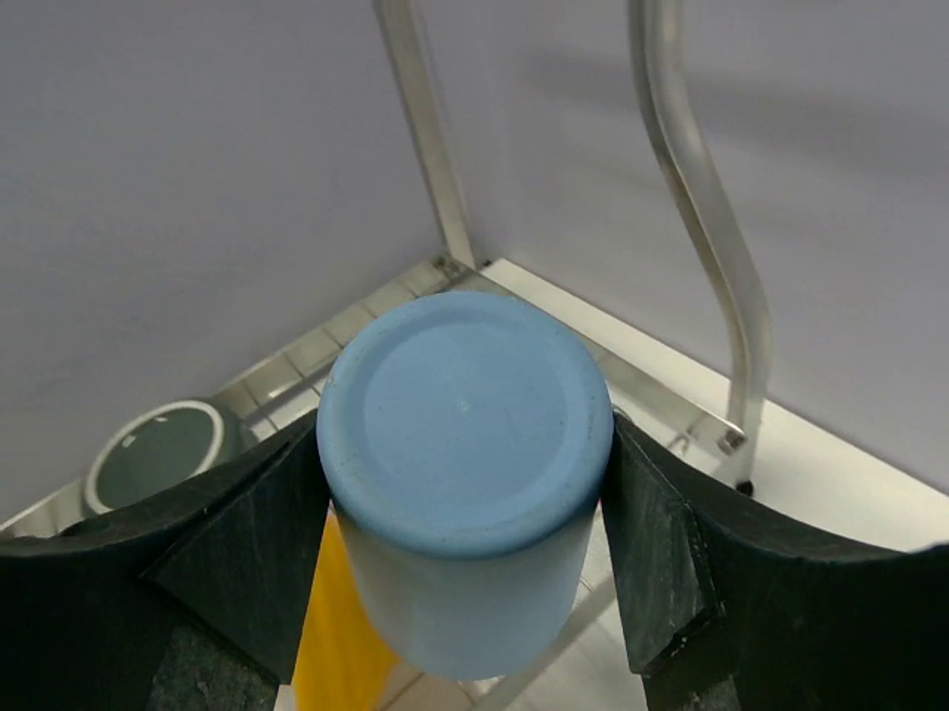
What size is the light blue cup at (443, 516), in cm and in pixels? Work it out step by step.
Physical size ≈ 9.5 cm
Edges: (410, 661), (495, 297)
Apparent size = sqrt((495 - 410)^2 + (661 - 297)^2) = 374 px
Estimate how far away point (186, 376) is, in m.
0.477
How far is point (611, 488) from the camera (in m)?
0.125
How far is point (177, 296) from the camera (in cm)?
44.7
